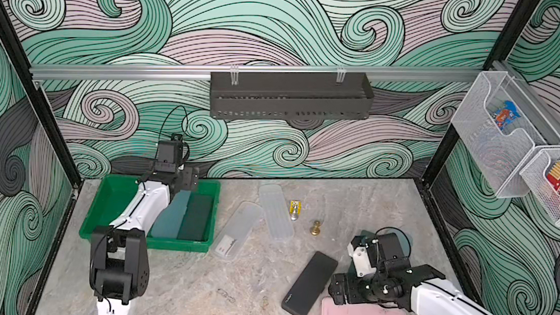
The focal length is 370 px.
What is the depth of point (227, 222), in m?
1.119
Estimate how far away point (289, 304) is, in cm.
93.2
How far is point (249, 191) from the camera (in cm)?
121.3
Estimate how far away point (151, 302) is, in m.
0.958
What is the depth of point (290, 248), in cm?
106.7
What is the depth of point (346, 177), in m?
1.263
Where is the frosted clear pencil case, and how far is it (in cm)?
(241, 223), 111.9 cm
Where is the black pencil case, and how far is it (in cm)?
(305, 292), 95.6 cm
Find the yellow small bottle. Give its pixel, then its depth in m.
(294, 207), 1.101 m
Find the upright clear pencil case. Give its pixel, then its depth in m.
(281, 226), 1.107 m
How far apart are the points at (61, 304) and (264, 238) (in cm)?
57.2
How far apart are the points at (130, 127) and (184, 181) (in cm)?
27.4
